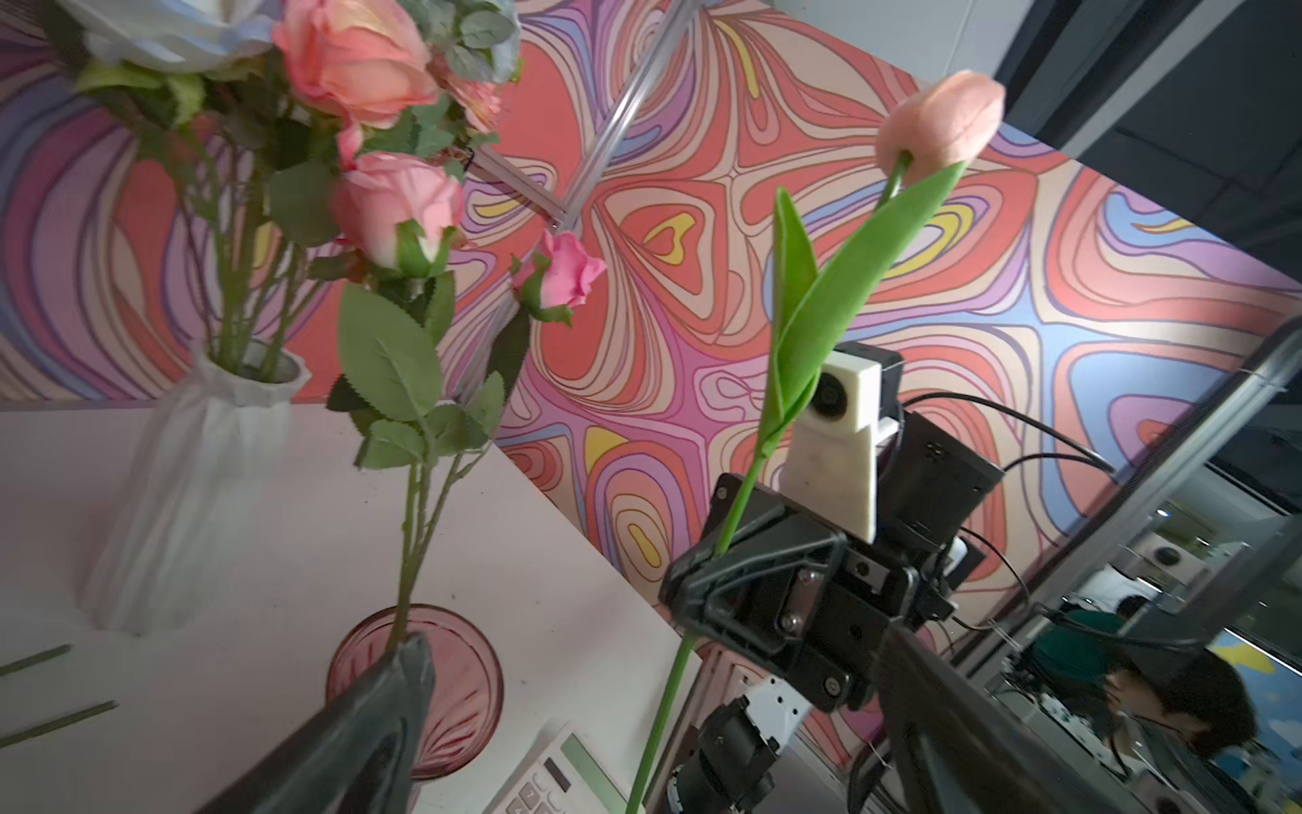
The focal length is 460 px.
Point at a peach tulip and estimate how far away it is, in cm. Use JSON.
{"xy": [941, 123], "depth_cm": 16.3}
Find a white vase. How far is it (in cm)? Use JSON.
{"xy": [204, 458], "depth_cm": 33.1}
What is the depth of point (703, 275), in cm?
85.3
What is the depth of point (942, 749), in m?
0.07
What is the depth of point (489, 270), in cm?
89.7
